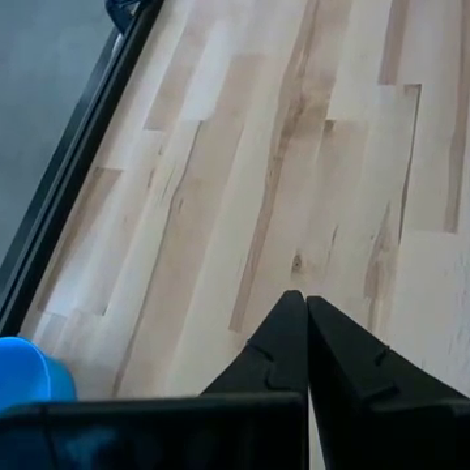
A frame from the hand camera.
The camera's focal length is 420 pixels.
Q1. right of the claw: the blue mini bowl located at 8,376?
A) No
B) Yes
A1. A

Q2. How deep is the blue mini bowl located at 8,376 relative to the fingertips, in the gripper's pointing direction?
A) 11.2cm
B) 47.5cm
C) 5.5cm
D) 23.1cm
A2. D

